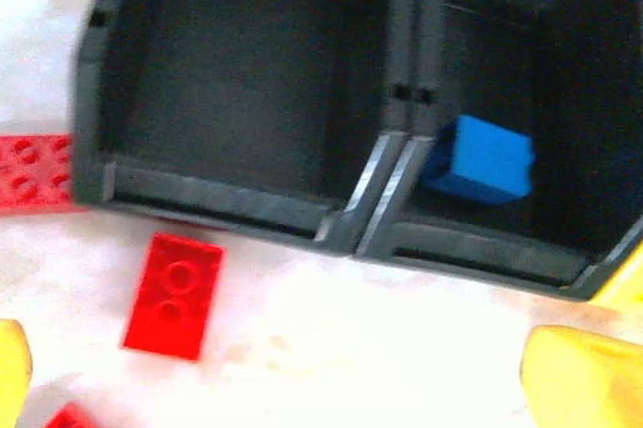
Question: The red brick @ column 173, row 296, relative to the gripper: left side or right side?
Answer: left

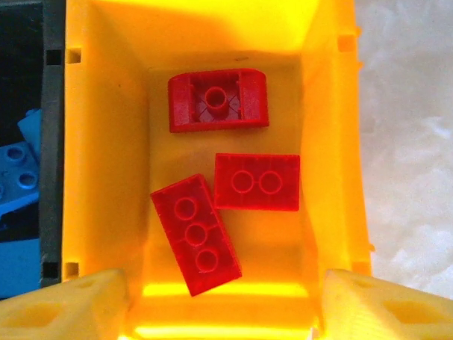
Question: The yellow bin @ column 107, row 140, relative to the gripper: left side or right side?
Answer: left

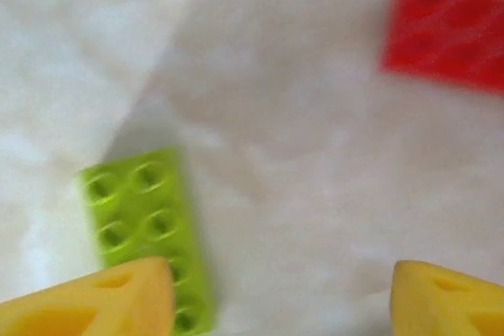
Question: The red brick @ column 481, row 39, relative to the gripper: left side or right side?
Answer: right

